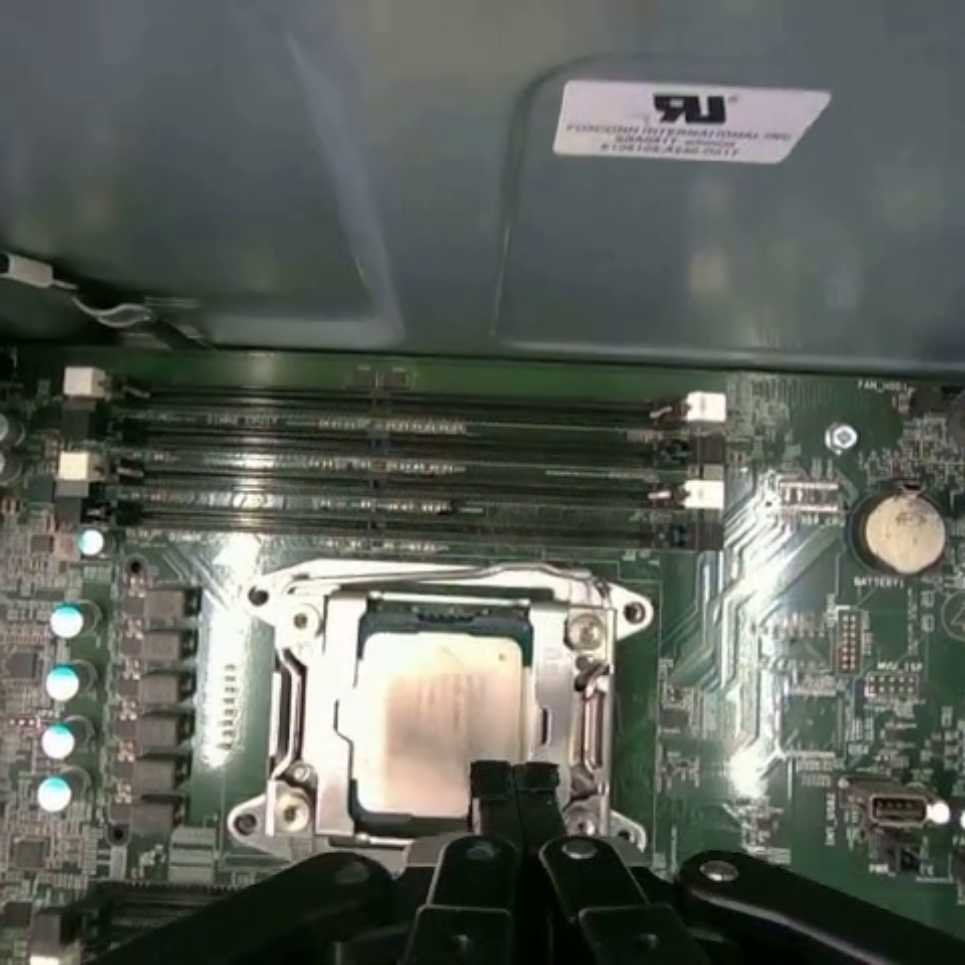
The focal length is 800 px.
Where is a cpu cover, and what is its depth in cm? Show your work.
Pixel: (429, 596)
Endpoints: (269, 707), (609, 715)
Size in pixels = √((609 - 269)² + (715 - 707)²) = 340 px
Real size ≈ 8.2 cm
Distance from the camera = focal length × real size / size in pixels = 800 × 8.2 / 340 = 19.3 cm
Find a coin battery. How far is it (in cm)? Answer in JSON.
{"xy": [899, 531], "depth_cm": 19.6}
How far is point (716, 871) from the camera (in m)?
0.109
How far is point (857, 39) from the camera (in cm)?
7.8
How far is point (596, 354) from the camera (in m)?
0.201
